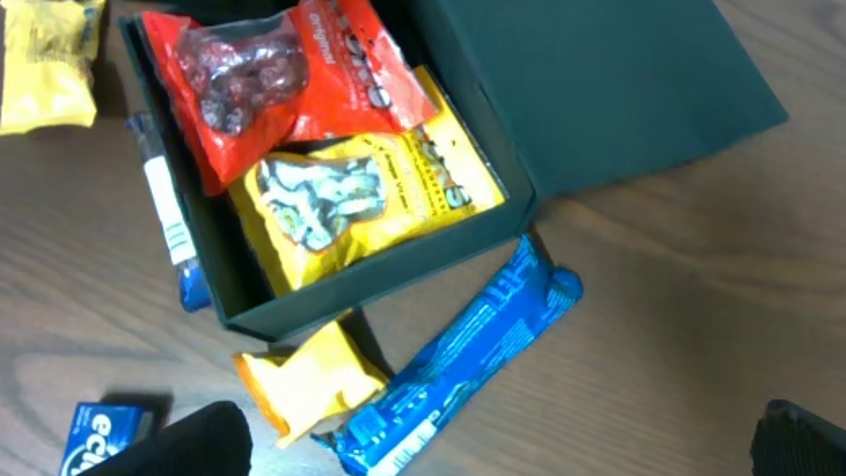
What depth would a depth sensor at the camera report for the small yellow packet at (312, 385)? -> 30.4 cm.
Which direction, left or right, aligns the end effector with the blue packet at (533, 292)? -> Right.
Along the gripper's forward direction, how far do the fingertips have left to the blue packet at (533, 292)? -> 20.7 cm.
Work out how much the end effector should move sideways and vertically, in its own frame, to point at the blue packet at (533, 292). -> Right by 2.2 cm, down by 8.4 cm.
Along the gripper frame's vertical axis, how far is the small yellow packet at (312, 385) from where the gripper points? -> Down by 12.6 cm.
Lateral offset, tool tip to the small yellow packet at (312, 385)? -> Left by 10.6 cm.
